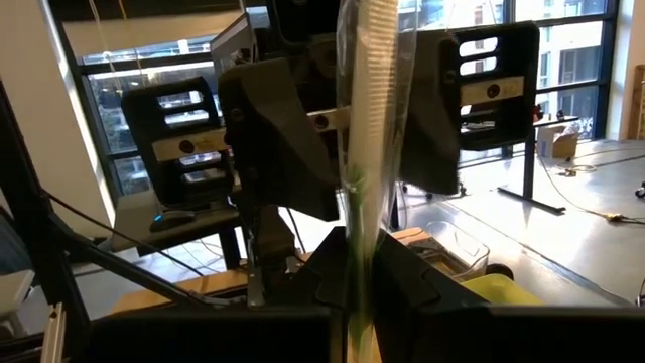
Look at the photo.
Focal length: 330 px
camera to point column 47, row 327 distance pls
a. 78 cm
b. 167 cm
c. 114 cm
d. 54 cm
Answer:
d. 54 cm
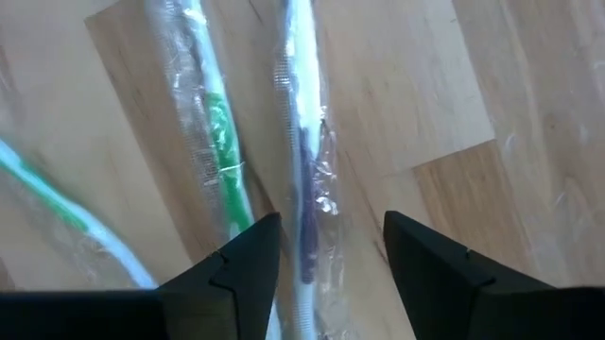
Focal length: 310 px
camera to point column 186, row 96 distance pls
a. 7 cm
b. 12 cm
Answer:
b. 12 cm
